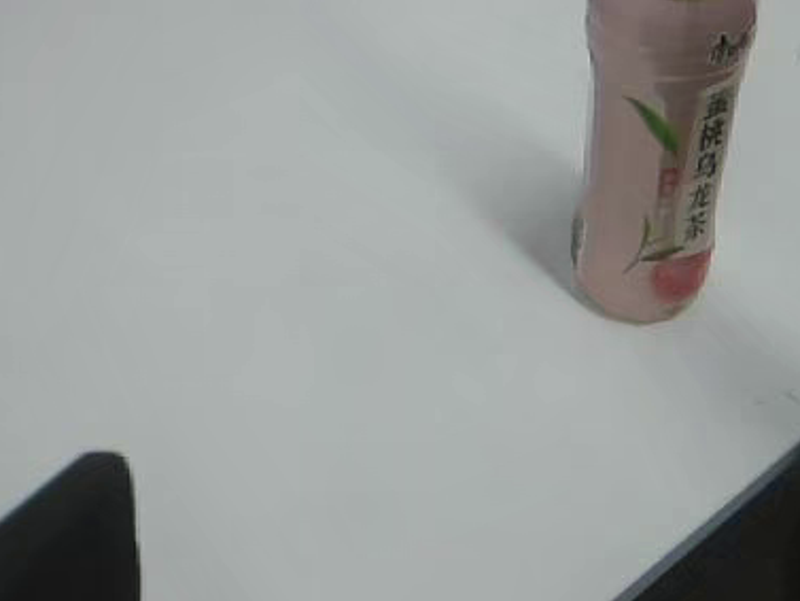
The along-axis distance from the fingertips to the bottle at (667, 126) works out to 0.282 m.
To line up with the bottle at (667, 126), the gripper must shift right.
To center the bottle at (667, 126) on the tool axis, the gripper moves 0.083 m to the right and 0.033 m down.
